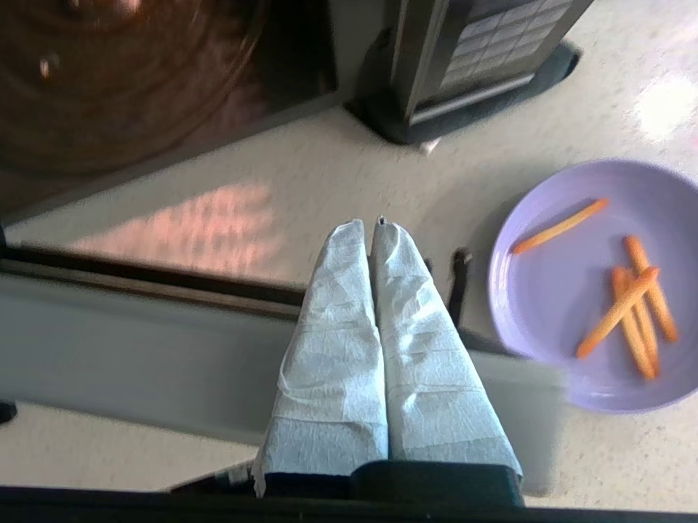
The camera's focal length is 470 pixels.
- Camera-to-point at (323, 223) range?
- about 41 cm
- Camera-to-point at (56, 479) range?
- about 40 cm
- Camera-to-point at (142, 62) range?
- about 37 cm
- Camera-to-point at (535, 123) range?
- about 41 cm
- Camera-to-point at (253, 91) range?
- about 38 cm
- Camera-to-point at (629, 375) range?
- about 39 cm
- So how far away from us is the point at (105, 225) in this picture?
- about 41 cm
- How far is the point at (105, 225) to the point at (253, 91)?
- about 18 cm
